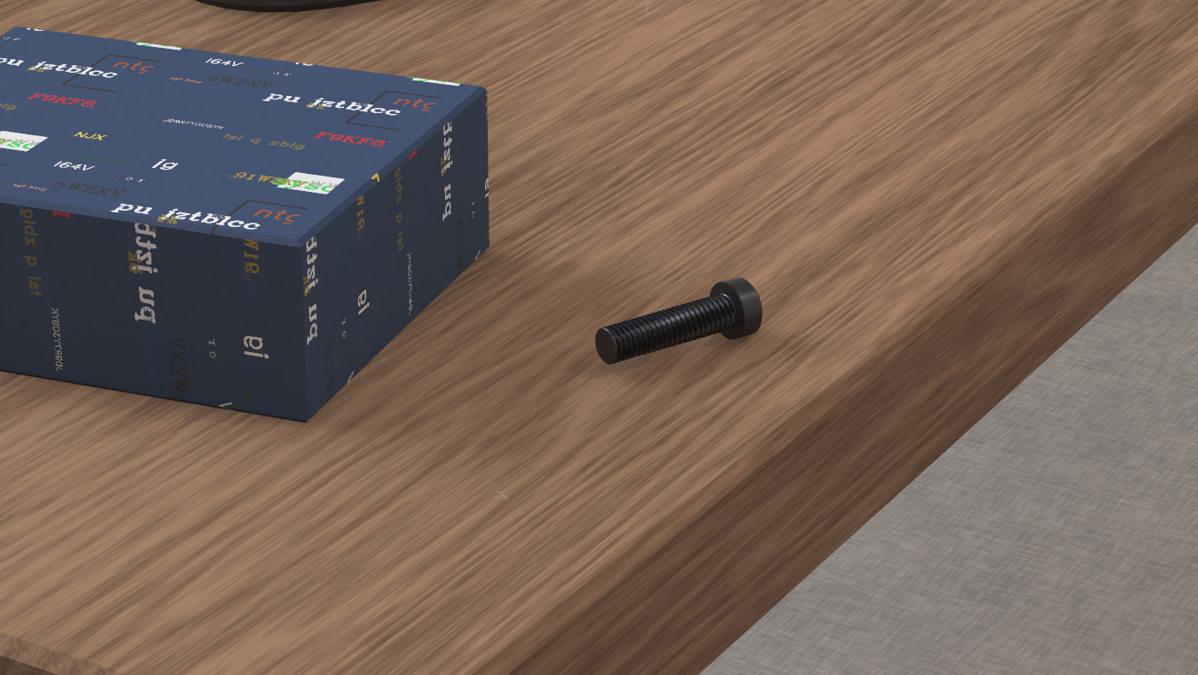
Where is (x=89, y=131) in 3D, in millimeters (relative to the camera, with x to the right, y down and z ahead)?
(-80, -32, 482)

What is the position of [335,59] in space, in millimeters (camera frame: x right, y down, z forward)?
(-52, -55, 603)

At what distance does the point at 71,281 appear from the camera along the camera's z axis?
0.46 meters

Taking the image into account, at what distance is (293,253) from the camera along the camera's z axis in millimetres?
443

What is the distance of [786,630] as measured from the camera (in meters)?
1.67

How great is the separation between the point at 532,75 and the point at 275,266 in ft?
0.52

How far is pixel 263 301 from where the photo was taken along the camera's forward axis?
1.469 feet

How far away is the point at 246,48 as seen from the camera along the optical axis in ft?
2.00

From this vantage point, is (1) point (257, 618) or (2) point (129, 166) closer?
(1) point (257, 618)

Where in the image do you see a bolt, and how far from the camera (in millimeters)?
(684, 323), 474 millimeters

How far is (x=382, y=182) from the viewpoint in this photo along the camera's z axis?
46.7cm

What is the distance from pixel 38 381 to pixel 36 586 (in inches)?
2.55

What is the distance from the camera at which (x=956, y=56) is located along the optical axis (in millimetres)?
605

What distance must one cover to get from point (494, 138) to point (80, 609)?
182 mm

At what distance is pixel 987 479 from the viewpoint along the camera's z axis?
1.83 m

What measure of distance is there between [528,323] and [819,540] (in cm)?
5.8

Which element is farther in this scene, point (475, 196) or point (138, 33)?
point (138, 33)

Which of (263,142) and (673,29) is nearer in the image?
(263,142)
